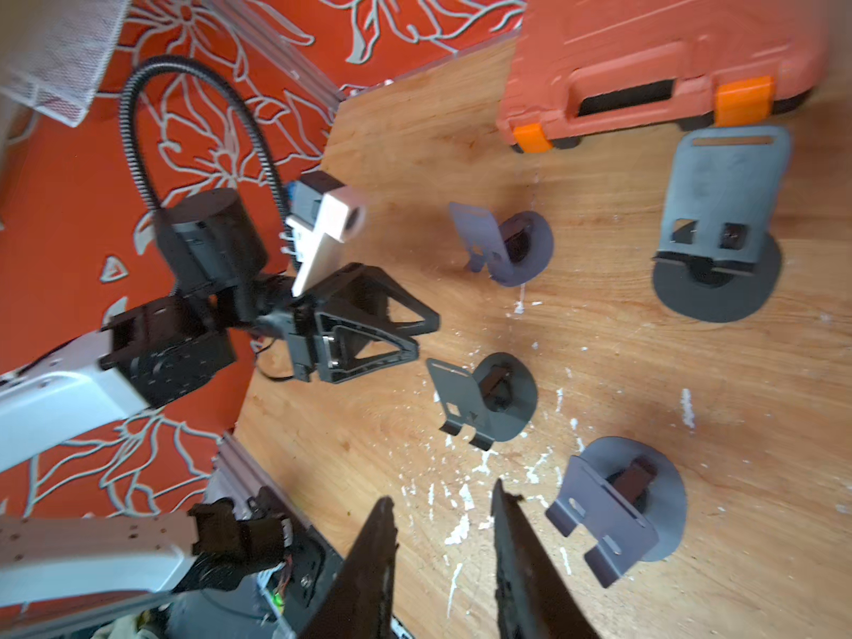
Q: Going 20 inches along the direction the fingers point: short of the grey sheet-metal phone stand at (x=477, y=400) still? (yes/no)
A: No.
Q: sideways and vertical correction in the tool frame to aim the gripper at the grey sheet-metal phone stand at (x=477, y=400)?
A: 1.1 inches to the right, then 4.5 inches down.
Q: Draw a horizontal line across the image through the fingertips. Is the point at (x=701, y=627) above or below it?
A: Below.
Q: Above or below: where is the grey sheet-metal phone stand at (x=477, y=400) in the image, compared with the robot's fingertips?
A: Above.
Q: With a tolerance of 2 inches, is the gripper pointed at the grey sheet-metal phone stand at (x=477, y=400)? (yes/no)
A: No.
